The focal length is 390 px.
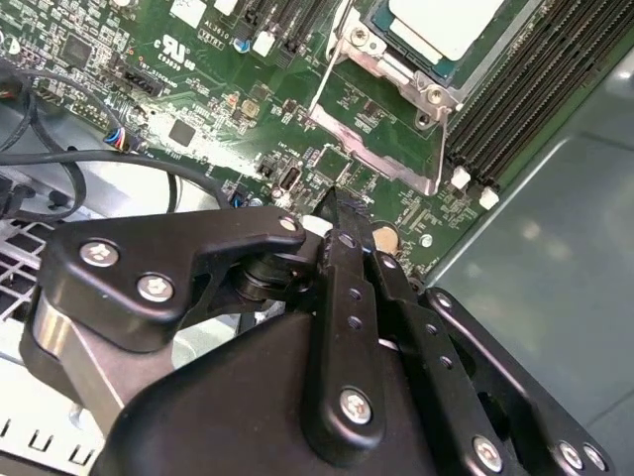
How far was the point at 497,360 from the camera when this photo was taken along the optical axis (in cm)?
10.5

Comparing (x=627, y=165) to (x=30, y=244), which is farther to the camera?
(x=30, y=244)

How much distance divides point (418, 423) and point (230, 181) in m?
0.169

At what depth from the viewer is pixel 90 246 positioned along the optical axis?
7.3 cm

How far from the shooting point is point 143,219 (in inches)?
3.42

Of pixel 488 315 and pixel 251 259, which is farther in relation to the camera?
pixel 488 315

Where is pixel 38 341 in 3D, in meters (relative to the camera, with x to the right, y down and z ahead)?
(-0.055, 0.021, 0.076)

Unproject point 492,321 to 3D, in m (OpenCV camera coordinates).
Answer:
(0.084, 0.041, 0.184)

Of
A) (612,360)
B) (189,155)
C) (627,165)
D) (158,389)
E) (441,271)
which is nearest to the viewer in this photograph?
(158,389)

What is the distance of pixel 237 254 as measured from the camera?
100mm

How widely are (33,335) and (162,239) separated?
0.031 m

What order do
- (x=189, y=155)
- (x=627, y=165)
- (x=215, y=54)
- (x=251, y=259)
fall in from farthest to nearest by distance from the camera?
(x=189, y=155) → (x=215, y=54) → (x=627, y=165) → (x=251, y=259)

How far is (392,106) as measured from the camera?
0.202 metres

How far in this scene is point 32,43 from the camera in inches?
7.24

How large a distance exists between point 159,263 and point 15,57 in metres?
0.181

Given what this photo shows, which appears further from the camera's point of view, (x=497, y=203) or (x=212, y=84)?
(x=497, y=203)

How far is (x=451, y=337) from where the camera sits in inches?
4.46

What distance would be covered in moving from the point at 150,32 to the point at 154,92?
0.027 metres

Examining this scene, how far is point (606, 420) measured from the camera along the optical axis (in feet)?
0.401

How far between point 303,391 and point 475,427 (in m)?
0.033

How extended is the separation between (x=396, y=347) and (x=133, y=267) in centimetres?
6.3

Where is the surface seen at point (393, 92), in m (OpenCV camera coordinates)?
(0.040, -0.072, 0.198)

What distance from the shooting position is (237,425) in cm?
6.0
